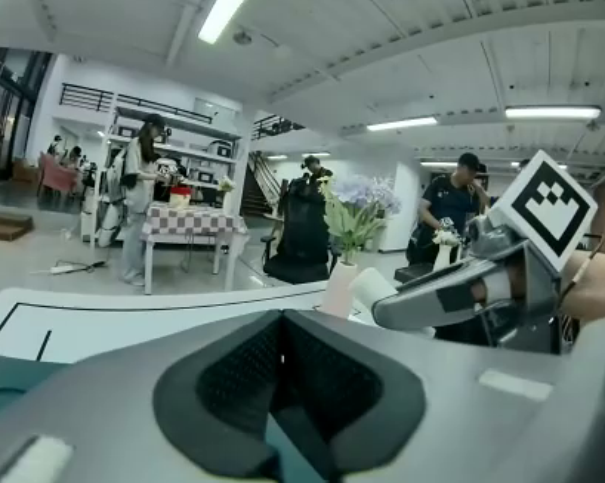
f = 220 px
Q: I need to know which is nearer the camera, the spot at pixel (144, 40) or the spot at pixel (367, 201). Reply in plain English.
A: The nearer one is the spot at pixel (367, 201).
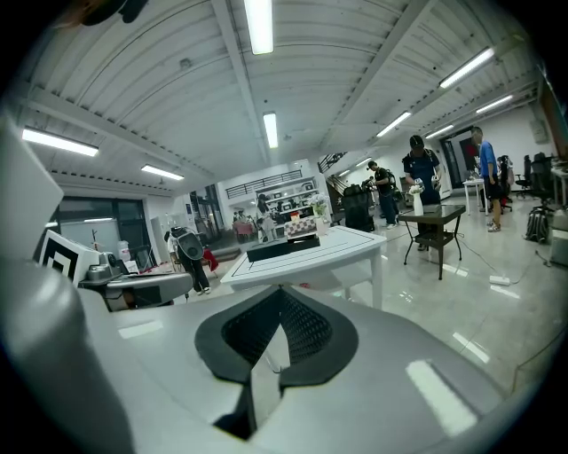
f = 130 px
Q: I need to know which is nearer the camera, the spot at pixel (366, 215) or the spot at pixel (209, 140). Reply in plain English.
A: The nearer one is the spot at pixel (366, 215).
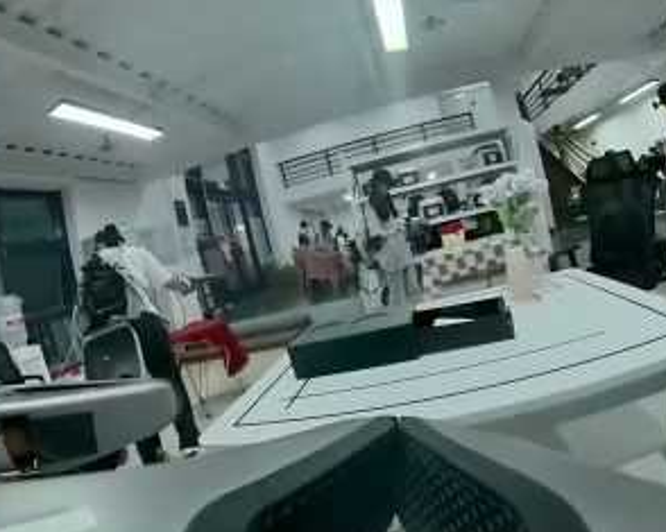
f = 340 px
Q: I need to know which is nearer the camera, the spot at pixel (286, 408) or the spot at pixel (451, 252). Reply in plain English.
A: The nearer one is the spot at pixel (286, 408).
